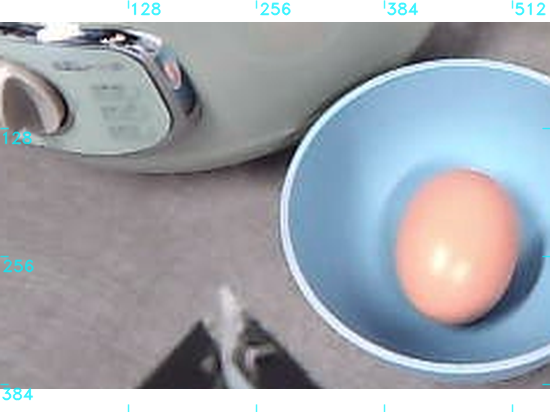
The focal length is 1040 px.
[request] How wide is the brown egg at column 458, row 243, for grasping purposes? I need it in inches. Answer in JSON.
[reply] {"value_in": 1.7}
